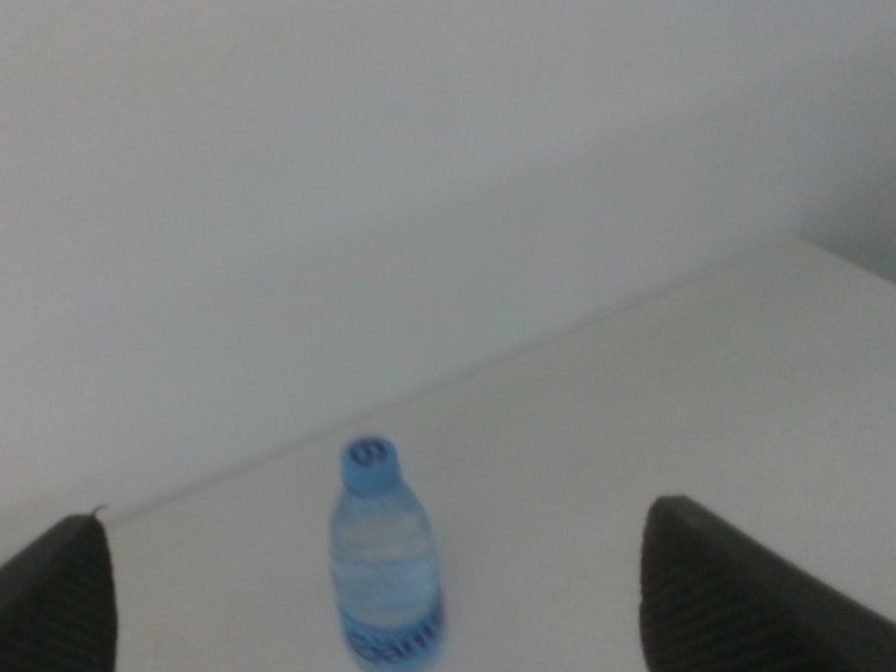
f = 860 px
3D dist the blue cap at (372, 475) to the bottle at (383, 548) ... 4.5 centimeters.
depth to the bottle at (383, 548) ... 47.3 centimeters.
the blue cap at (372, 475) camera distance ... 45.9 centimeters.
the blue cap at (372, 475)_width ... 3.0 centimeters.
